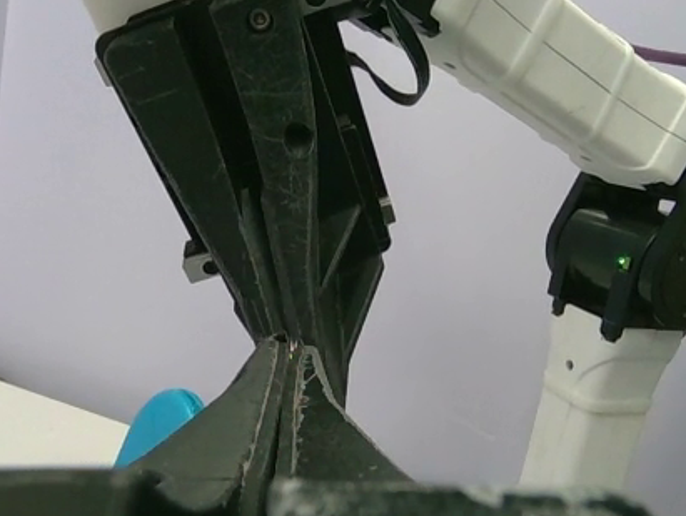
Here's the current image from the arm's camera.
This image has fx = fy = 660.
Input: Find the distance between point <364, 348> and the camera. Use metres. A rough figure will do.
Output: The camera is 0.79 m from point <364, 348>.
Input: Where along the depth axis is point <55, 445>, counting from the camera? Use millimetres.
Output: Close to 746 mm.
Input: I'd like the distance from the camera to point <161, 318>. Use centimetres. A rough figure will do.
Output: It's roughly 86 cm from the lens.
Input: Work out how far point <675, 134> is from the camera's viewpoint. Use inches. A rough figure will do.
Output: Estimated at 14 in.
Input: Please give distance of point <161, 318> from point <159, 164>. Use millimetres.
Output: 700 mm or so.
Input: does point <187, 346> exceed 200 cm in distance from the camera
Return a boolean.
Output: false
